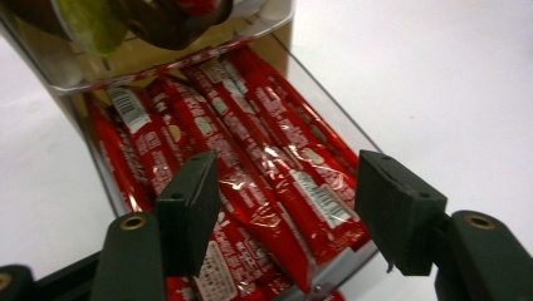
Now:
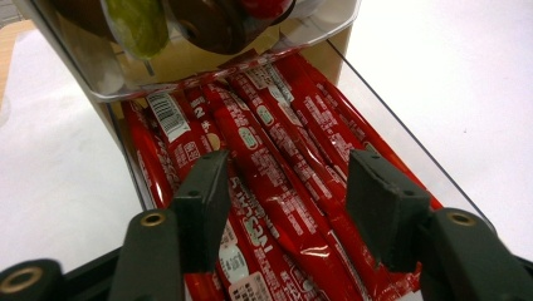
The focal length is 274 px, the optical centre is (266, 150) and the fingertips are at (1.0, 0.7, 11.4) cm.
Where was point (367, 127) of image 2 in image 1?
[313, 112]
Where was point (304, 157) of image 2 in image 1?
[256, 140]
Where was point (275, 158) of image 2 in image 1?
[228, 142]
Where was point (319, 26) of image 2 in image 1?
[264, 22]
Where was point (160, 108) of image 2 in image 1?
[122, 103]
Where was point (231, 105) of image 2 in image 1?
[188, 98]
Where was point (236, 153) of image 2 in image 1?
[194, 140]
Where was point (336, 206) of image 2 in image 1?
[282, 180]
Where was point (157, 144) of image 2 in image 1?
[120, 136]
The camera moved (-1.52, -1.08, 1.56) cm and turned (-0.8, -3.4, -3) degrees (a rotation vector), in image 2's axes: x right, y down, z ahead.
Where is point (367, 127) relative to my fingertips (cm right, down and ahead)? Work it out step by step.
Same point in image 1: (313, 112)
Lens distortion: small
With the camera's turn undone = (313, 112) rotated by (0.8, 3.4, 3) degrees = (332, 111)
Disparity in x = 332 − 367 = -35 px
Pixels from centre = 332 − 266 = 66 px
Depth = (focal length × move right − pixels from centre × move ahead) / disparity = (274 × (-1.52) − 66 × 1.56) / (-35) = (-416.48 − 102.96) / (-35) = -519.44 / (-35) = 14.8 cm
Right of the camera = (x − centre x) × depth / focal length = (367 − 266) × 14.8 / 274 = 5.5 cm
Down from the camera = (y − centre y) × depth / focal length = (127 − 150) × 14.8 / 274 = -1.2 cm
Offset = (right, down, depth) − fingertips = (5.5, -1.2, 14.8) − (1.0, 0.7, 11.4) = (4.5, -1.9, 3.4) cm
Is that point where the fingertips would close? no
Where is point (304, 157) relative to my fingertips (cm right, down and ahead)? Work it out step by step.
Same point in image 1: (256, 140)
Lens distortion: small
With the camera's turn undone = (256, 140) rotated by (0.8, 3.4, 3) degrees = (273, 136)
Disparity in x = 273 − 304 = -31 px
Pixels from centre = 273 − 266 = 7 px
Depth = (focal length × move right − pixels from centre × move ahead) / disparity = (274 × (-1.52) − 7 × 1.56) / (-31) = (-416.48 − 10.92) / (-31) = -427.4 / (-31) = 13.8 cm
Right of the camera = (x − centre x) × depth / focal length = (304 − 266) × 13.8 / 274 = 1.9 cm
Down from the camera = (y − centre y) × depth / focal length = (157 − 150) × 13.8 / 274 = 0.4 cm
Offset = (right, down, depth) − fingertips = (1.9, 0.4, 13.8) − (1.0, 0.7, 11.4) = (0.9, -0.3, 2.4) cm
Is that point where the fingertips would close? no
